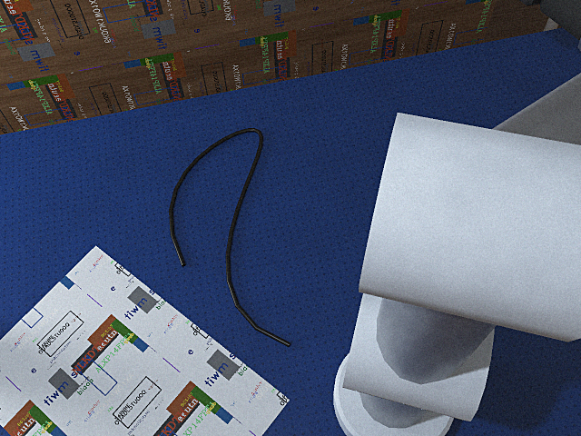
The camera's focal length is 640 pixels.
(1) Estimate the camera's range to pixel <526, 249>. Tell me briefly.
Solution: Approximately 10.4 in.
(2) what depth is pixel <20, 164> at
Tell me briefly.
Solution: It's 32.3 in away.
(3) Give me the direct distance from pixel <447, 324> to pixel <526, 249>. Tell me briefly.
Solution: approx 3.7 in
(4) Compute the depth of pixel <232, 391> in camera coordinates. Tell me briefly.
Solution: It's 26.4 in away.
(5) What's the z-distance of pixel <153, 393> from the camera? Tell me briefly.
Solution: Looks like 26.4 in.
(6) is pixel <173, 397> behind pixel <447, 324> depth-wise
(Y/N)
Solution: Y
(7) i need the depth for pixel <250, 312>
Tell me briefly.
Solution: That's 28.1 in.
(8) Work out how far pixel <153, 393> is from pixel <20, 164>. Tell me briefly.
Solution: I get 14.4 in.
